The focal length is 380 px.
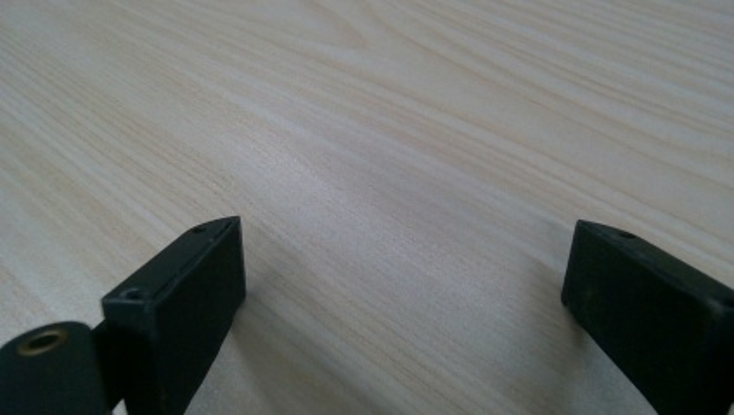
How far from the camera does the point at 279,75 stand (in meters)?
0.141

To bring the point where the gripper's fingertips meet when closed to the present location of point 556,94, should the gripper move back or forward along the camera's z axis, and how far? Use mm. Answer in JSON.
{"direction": "forward", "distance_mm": 24}

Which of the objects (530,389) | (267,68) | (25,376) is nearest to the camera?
(25,376)

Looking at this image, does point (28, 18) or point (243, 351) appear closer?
point (243, 351)

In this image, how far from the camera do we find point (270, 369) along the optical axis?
0.094m

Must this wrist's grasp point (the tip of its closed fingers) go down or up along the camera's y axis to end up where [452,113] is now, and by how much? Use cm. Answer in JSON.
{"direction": "up", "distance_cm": 4.0}

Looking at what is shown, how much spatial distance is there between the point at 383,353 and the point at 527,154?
0.257ft

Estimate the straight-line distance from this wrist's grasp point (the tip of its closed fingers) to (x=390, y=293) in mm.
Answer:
20

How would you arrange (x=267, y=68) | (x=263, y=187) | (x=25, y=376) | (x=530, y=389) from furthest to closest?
(x=267, y=68)
(x=263, y=187)
(x=530, y=389)
(x=25, y=376)

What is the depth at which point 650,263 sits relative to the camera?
0.218 feet

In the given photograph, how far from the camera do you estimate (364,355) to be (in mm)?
95

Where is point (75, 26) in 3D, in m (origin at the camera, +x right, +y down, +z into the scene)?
(-0.122, -0.075, 0.156)

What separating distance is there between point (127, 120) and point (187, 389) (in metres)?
0.109

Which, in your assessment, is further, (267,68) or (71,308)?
(267,68)

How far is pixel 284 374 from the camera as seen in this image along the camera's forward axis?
3.67 inches

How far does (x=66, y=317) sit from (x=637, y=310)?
13.5cm

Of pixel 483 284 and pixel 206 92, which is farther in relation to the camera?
pixel 206 92

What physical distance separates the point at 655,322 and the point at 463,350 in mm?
43

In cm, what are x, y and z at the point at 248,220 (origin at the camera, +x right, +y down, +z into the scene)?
(-3.5, 0.4, 11.3)

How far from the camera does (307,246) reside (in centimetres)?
10.9

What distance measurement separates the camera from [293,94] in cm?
13.7

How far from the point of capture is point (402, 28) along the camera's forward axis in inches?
6.06

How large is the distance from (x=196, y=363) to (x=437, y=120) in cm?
10.3

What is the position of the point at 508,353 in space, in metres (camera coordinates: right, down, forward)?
(0.036, 0.037, 0.095)

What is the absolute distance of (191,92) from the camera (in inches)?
5.42

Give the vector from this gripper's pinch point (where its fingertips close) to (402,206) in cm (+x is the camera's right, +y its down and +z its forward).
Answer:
(0.2, -0.7, 0.2)
